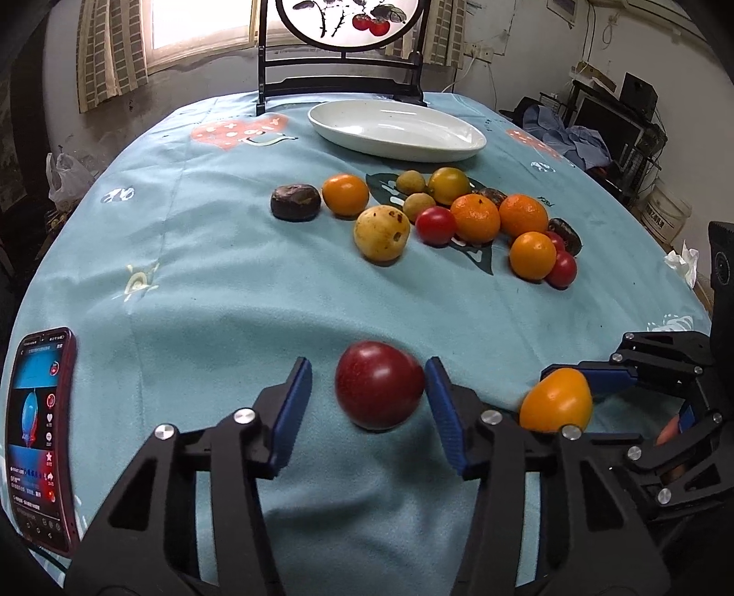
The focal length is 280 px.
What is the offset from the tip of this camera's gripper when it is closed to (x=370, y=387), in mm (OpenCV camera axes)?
(2, 2, -28)

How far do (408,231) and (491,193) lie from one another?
0.396 ft

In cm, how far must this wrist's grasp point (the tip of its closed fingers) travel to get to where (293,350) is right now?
3.9

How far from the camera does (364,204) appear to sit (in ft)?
0.724

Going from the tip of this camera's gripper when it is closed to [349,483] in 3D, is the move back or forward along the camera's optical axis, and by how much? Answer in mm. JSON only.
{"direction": "back", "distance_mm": 30}

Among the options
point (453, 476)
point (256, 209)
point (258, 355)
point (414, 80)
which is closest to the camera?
point (453, 476)

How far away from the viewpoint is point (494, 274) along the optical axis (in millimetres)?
197

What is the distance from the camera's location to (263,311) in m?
0.145

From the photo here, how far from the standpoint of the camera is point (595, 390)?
11.0 centimetres

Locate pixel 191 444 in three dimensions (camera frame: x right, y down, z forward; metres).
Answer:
(-0.054, 0.047, 0.064)

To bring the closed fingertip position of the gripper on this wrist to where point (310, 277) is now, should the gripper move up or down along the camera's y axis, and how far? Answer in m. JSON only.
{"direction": "up", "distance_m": 0.044}

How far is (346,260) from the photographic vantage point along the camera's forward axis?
0.628ft

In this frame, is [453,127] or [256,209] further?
[453,127]

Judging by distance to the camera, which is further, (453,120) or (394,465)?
(453,120)

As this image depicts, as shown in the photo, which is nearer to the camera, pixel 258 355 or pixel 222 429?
pixel 222 429

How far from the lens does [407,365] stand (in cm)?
10.9

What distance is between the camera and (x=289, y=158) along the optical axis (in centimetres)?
28.7

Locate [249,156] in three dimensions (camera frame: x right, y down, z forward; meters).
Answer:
(-0.141, -0.161, 0.289)

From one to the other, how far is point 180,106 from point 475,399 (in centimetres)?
135.4

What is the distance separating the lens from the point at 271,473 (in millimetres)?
62

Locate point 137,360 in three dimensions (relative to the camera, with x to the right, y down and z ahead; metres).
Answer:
(-0.135, 0.041, 0.121)

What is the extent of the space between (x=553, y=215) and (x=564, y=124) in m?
1.561

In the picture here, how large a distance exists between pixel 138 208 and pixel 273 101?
1.495ft

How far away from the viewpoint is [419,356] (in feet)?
0.467

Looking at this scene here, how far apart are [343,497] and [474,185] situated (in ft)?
1.053

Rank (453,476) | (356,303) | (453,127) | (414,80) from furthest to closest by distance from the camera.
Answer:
(414,80), (453,127), (356,303), (453,476)

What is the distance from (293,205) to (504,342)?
179 mm
